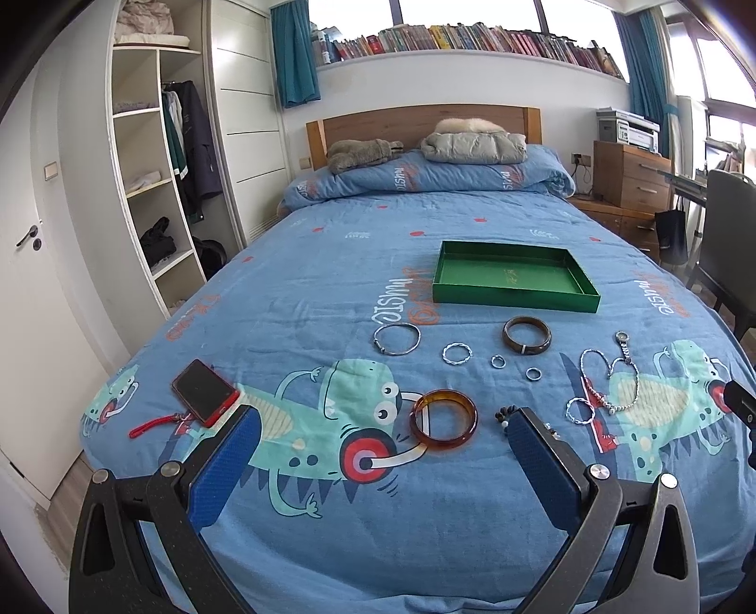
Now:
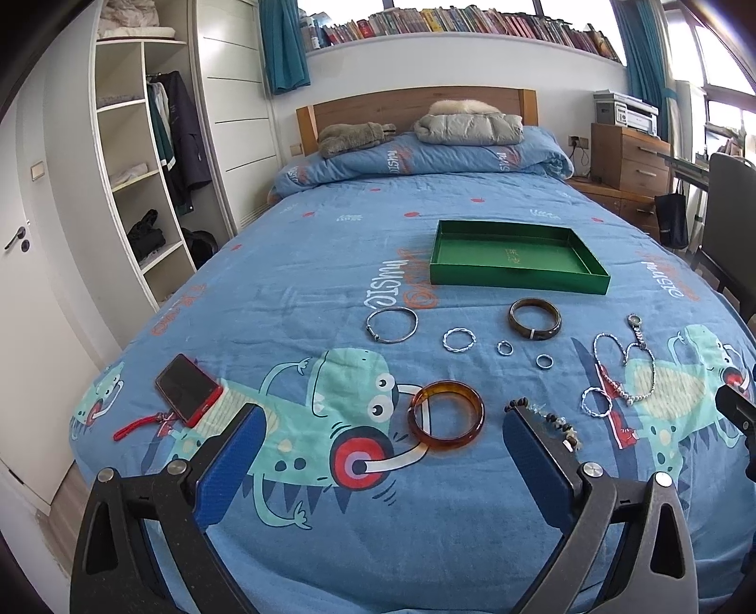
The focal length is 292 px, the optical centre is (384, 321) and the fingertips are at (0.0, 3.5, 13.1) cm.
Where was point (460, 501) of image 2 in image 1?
[454, 495]
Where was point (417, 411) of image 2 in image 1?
[418, 416]
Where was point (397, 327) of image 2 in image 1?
[401, 341]
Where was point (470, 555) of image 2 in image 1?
[463, 543]
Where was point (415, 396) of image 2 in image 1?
[416, 402]
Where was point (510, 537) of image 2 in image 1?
[499, 528]
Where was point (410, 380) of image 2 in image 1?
[412, 388]
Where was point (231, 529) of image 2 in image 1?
[246, 519]
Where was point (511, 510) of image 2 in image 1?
[501, 504]
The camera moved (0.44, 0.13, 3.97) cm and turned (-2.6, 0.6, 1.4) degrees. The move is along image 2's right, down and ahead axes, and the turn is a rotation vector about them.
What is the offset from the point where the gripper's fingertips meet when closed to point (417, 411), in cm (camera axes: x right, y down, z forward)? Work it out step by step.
Match in image 1: (418, 416)
Lens distortion: small
With the camera's turn undone = (418, 416) rotated by (2.6, -0.6, -1.4) degrees = (417, 401)
Shift in y = 401 − 411 = -10 px
Pixels from centre = 401 − 321 = 80 px
Depth = (focal length × move down − pixels from centre × move ahead) ÷ shift = (292 × 0.13 − 80 × 3.97) ÷ (-10) = (37.96 − 317.6) ÷ (-10) = -279.64 ÷ (-10) = 28.0 cm
Right of the camera ≈ 3.3 cm
Down from the camera ≈ 9.0 cm
From the fingertips = (right, down, depth) − fingertips = (3.3, 9.0, 28.0) − (0.0, 3.5, 13.1) = (3.3, 5.5, 14.9) cm
Would closing now pinch that exact spot? no
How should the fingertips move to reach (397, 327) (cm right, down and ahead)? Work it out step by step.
Match in image 1: (401, 341)
Lens distortion: small
With the camera's turn undone = (401, 341) rotated by (2.6, -0.6, -1.4) degrees = (398, 327)
Shift in x = 398 − 397 = 1 px, too small to triangulate
Estimated depth ≈ 38.5 cm
Right of the camera = (x − centre x) × depth ÷ focal length = (397 − 384) × 38.5 ÷ 292 = 1.7 cm
Down from the camera = (y − centre y) × depth ÷ focal length = (327 − 321) × 38.5 ÷ 292 = 0.8 cm
From the fingertips = (right, down, depth) − fingertips = (1.7, 0.8, 38.5) − (0.0, 3.5, 13.1) = (1.7, -2.7, 25.4) cm
Would closing now pinch that exact spot? no
